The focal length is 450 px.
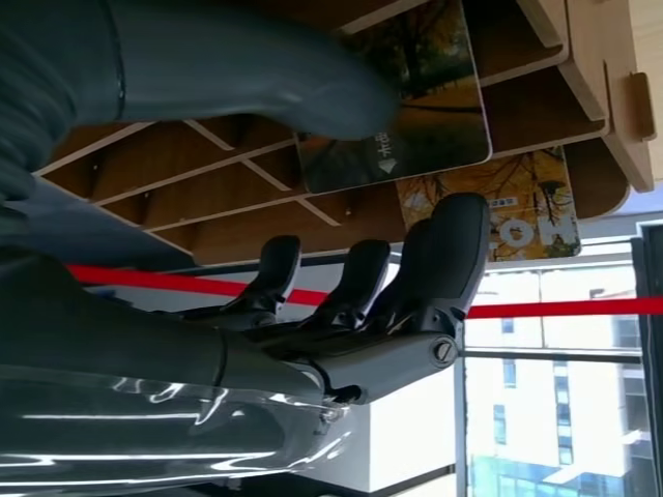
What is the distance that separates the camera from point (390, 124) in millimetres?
124

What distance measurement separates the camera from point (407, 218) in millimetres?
170

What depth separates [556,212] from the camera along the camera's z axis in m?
0.15

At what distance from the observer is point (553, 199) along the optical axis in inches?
5.93

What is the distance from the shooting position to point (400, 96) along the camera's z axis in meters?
0.12

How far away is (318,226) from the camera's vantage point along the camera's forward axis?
20.0cm

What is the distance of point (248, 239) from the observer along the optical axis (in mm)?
219
